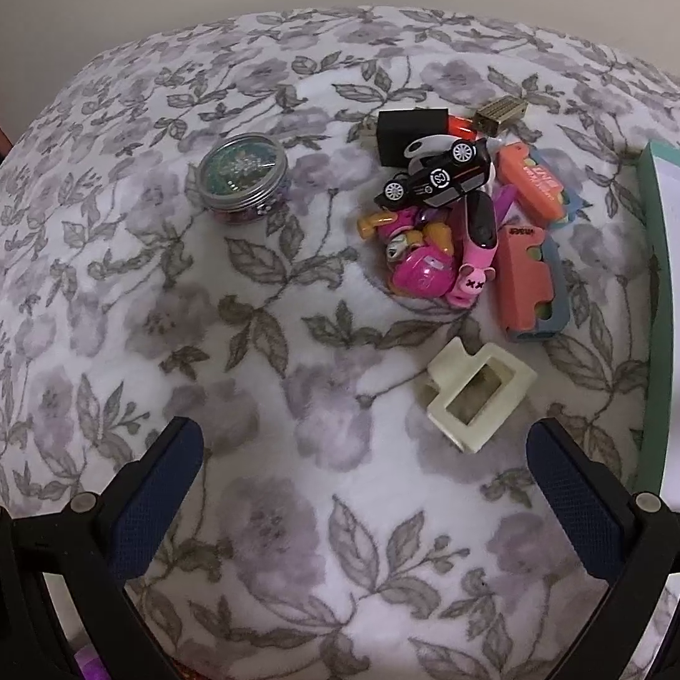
### If this image were displayed normally, would the black toy car at (459, 170) show up on the right or left half?
Options: left | right
right

### If this photo were printed across a two-page spread, which page would the black toy car at (459, 170) be on, left or right?
Options: right | left
right

